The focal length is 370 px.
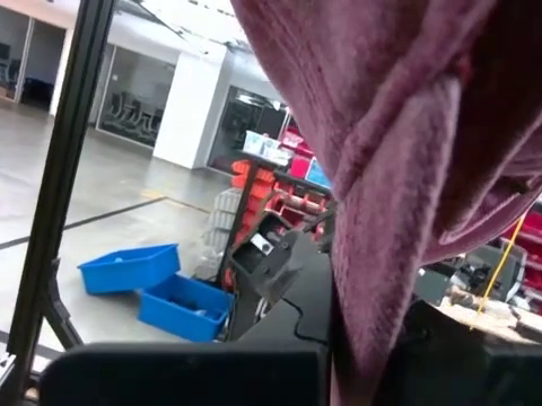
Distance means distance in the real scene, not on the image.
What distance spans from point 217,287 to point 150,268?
0.634m

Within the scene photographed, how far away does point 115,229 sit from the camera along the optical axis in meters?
3.702

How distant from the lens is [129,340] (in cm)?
218.8

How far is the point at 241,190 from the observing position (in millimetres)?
2899

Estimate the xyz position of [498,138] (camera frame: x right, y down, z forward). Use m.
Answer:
(0.043, -0.012, 0.064)

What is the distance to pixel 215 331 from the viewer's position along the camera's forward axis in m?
2.322

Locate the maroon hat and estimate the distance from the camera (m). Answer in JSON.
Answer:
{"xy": [364, 332], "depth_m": 0.068}

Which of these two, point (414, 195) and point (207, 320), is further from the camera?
point (207, 320)

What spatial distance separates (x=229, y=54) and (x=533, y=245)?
4605 millimetres

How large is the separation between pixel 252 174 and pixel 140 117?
3.335 meters

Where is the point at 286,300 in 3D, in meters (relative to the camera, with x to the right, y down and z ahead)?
(0.003, 0.020, 0.072)

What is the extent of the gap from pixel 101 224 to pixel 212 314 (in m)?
1.776

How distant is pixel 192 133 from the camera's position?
5.321m

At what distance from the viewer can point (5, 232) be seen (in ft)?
9.998

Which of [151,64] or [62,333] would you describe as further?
[151,64]

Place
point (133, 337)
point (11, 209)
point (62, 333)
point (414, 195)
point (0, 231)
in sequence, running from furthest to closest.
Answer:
point (11, 209)
point (0, 231)
point (133, 337)
point (62, 333)
point (414, 195)

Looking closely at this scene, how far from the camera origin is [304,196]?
7.482ft

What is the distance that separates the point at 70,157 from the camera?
0.585m
